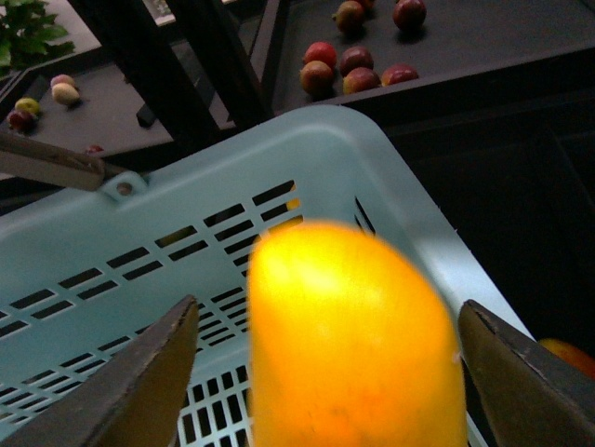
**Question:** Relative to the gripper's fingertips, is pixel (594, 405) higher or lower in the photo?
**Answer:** In the photo, pixel (594, 405) appears lower than the gripper's fingertips.

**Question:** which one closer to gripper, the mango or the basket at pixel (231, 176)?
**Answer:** The mango — that one's closer.

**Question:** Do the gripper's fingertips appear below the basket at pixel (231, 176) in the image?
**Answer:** Yes.

